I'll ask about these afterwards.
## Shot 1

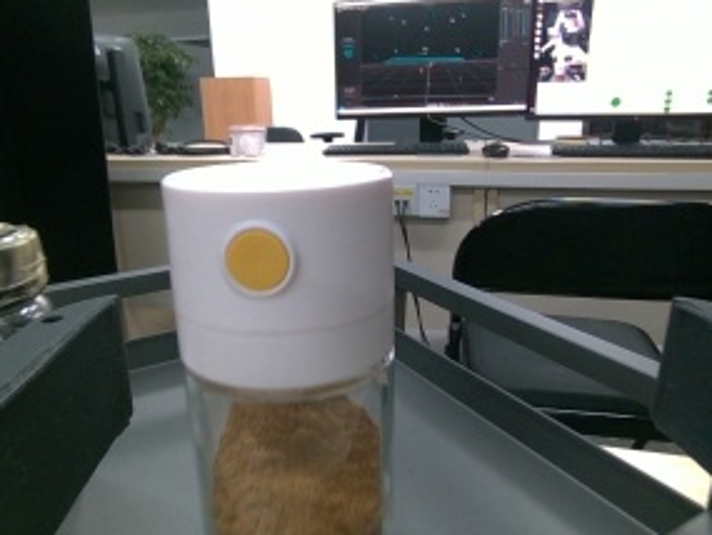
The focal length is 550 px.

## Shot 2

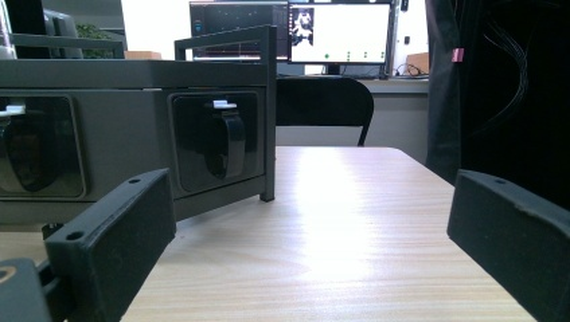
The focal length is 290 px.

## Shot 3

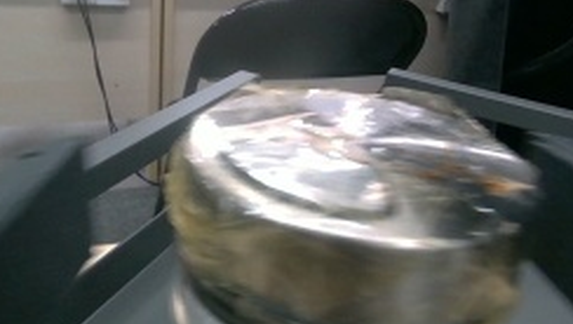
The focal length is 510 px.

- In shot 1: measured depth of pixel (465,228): 151.0cm
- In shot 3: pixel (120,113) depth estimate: 147.8cm
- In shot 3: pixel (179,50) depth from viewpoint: 145.6cm
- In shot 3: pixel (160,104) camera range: 150.6cm
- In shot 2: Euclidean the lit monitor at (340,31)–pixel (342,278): 185.7cm
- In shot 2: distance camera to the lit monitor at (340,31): 176.3cm
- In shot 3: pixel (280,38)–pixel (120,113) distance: 76.4cm
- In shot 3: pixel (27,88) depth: 134.1cm
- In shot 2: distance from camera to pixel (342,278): 13.6cm
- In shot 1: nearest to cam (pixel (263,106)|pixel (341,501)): pixel (341,501)
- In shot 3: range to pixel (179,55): 146.4cm
